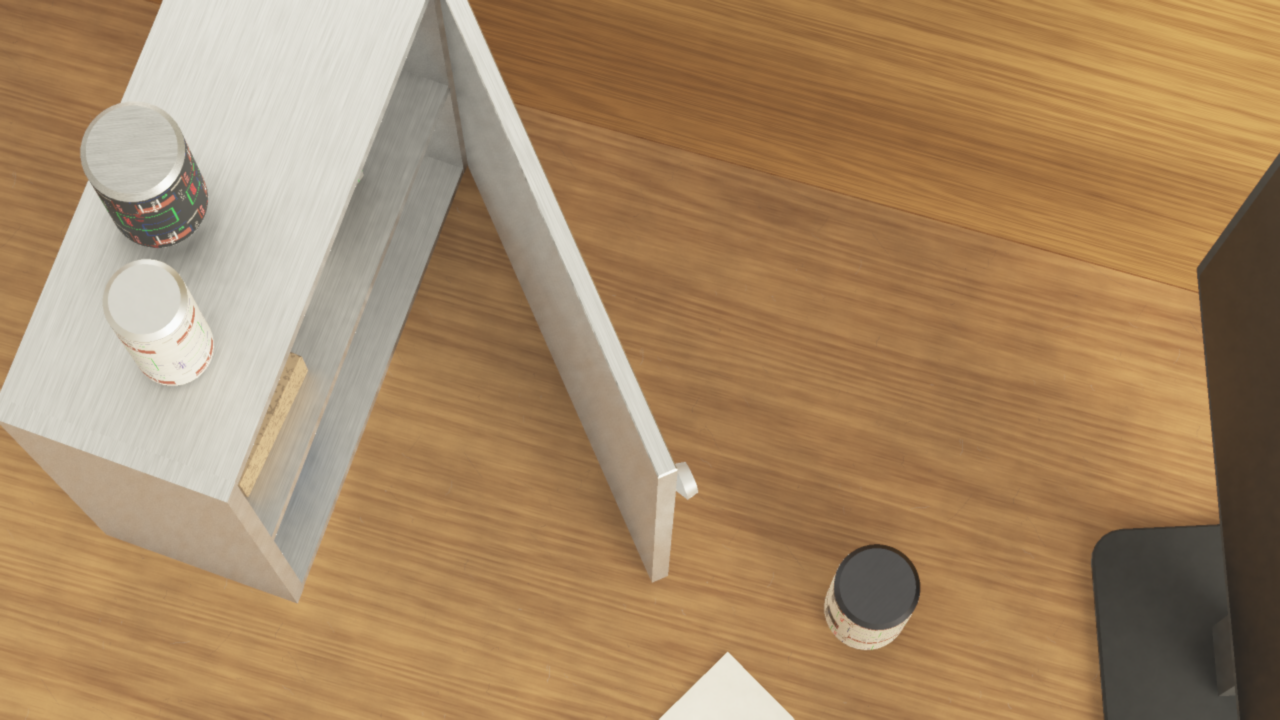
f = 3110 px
Operator: Give me the direct distance from the spot at column 1238, row 515 to the can at column 872, row 596. No need to be exact.
Robot: Approx. 1 ft
Operator: Find out if the spot at column 53, row 659 is farther than 10 ft from the camera
Robot: No
Operator: How distant is the spot at column 202, row 567 from the spot at column 349, row 84? No need to be exact.
Robot: Approx. 2 ft
